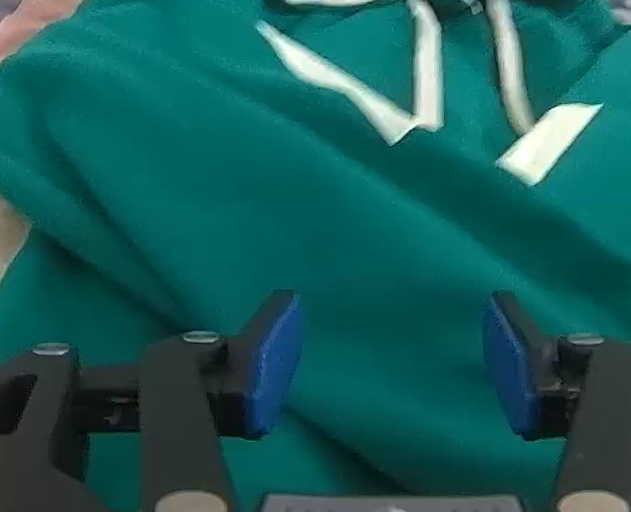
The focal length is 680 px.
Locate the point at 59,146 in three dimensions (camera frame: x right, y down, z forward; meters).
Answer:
(-0.103, -0.041, 0.258)

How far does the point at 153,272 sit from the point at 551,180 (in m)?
0.20

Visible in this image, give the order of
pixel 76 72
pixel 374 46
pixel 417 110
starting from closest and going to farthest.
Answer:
pixel 76 72 < pixel 417 110 < pixel 374 46

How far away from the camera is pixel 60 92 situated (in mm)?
273

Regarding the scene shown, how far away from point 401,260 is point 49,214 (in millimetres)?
132

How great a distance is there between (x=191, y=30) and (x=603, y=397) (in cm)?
31.1

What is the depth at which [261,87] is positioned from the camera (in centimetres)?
30.0

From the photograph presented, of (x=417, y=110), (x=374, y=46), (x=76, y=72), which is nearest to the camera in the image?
(x=76, y=72)

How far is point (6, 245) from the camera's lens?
0.955 ft

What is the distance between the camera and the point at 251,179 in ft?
0.84

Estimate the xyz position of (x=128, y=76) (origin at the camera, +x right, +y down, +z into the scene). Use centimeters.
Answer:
(-8.1, -7.4, 27.8)

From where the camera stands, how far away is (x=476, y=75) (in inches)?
17.15

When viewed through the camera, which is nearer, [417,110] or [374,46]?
[417,110]

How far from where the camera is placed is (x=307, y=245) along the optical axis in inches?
9.44

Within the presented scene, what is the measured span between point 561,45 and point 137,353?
37.7 centimetres

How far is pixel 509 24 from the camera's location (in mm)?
475

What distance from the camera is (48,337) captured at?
0.23 meters

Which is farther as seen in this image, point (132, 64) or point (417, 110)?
point (417, 110)

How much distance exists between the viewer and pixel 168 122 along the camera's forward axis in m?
0.27

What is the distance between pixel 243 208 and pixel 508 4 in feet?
1.15

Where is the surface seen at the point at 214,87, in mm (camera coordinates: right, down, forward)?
(-43, -69, 280)

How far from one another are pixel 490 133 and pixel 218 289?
226 mm
